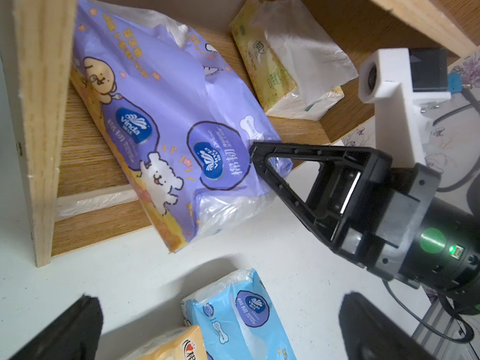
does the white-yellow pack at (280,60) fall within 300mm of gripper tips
yep

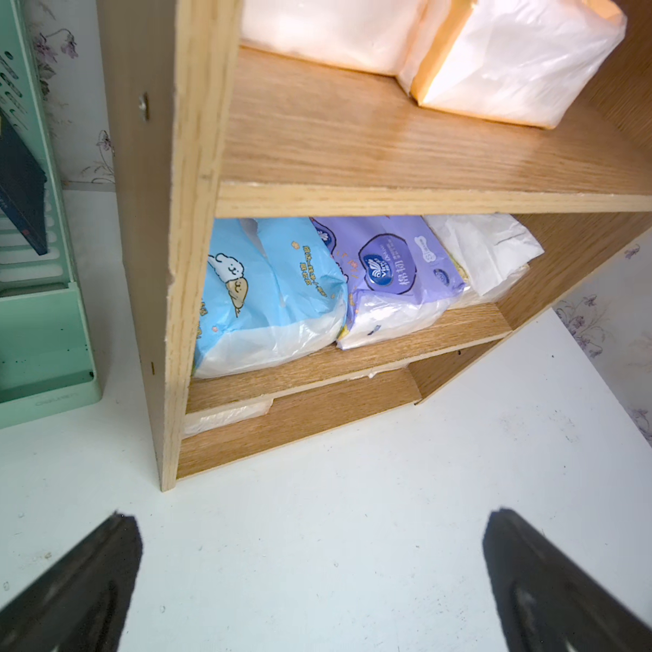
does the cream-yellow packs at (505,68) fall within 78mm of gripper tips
nope

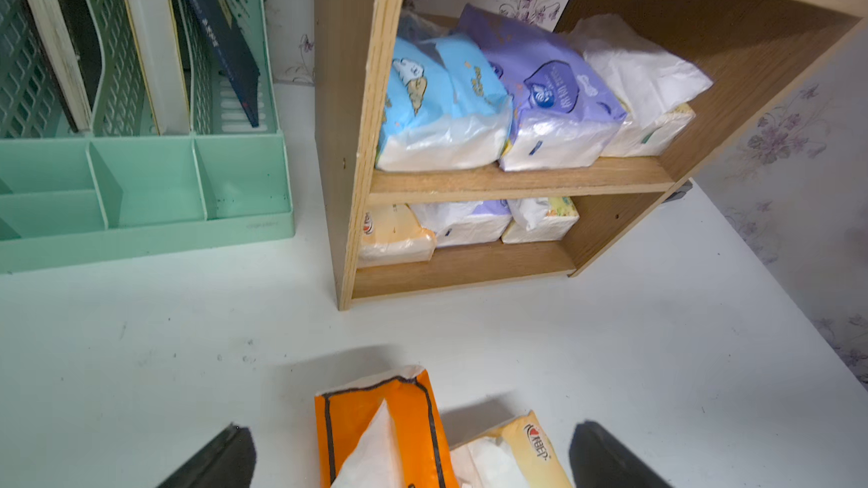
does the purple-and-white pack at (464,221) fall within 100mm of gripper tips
nope

